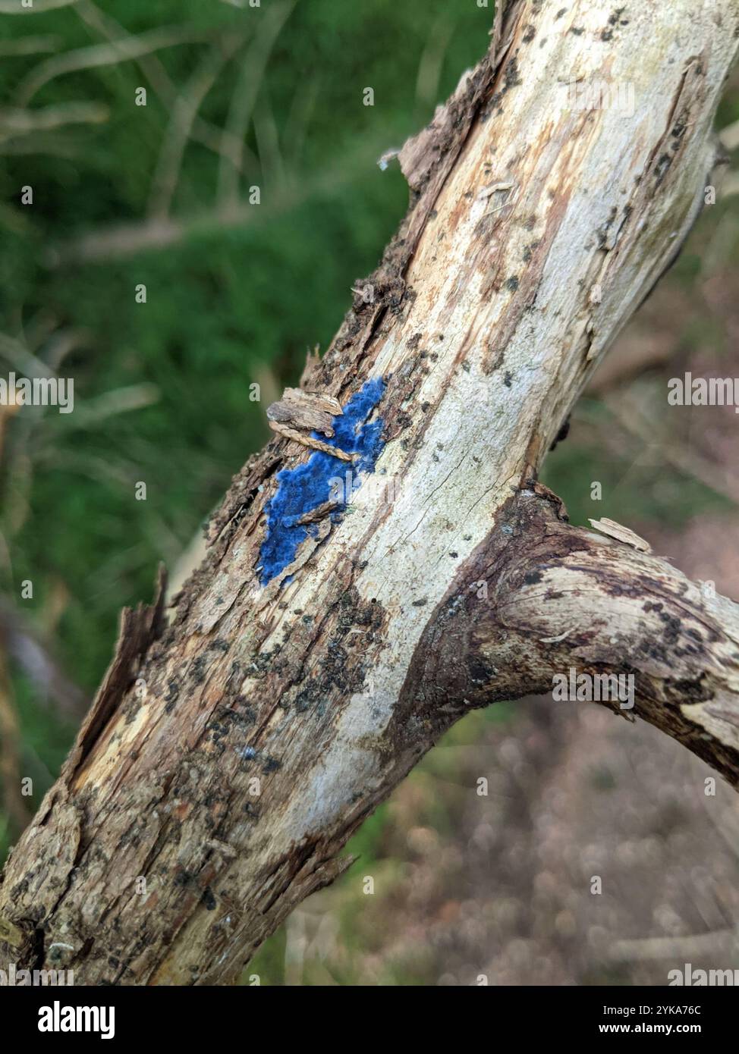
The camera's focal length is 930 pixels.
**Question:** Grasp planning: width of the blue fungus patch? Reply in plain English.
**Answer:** Around 1.3 cm, I'd say.

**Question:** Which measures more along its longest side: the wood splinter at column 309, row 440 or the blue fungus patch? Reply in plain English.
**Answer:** The blue fungus patch is bigger.

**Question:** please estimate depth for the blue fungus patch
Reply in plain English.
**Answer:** 17.1 cm, roughly.

